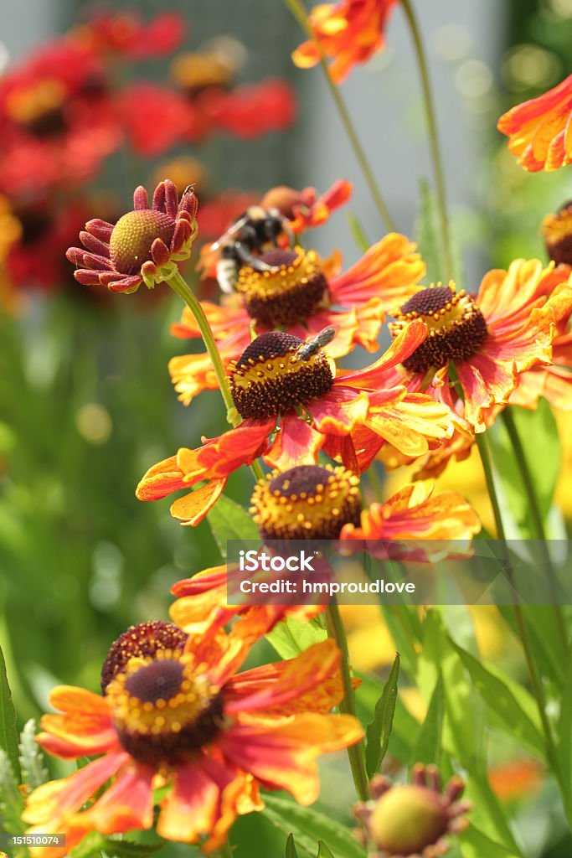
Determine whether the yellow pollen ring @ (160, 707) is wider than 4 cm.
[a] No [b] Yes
a
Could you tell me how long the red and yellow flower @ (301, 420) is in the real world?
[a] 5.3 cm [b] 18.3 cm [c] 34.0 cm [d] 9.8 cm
a
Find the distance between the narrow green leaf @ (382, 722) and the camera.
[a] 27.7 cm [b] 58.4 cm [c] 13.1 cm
a
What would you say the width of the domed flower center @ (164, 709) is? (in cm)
1.7 cm
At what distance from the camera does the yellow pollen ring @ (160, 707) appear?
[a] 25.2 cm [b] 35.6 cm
a
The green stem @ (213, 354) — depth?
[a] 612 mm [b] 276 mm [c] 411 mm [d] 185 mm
b
